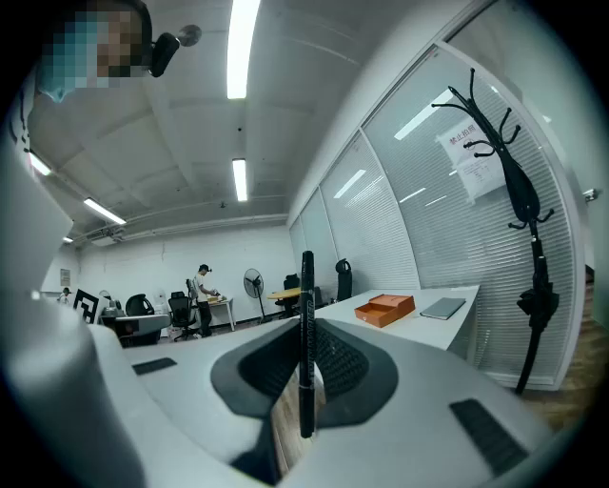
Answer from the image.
[request] The spot at x=384, y=310 is how far from the camera?
[reply] 0.74m
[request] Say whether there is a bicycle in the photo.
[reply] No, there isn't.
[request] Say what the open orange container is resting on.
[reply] A white table
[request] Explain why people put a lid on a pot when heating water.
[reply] A lid keeps the heat in so the water boils faster.
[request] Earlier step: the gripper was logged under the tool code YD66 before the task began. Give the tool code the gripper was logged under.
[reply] YD66
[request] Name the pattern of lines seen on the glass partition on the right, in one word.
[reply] Striped
[request] Range to the black pen at x=307, y=353?
[reply] 0.09m
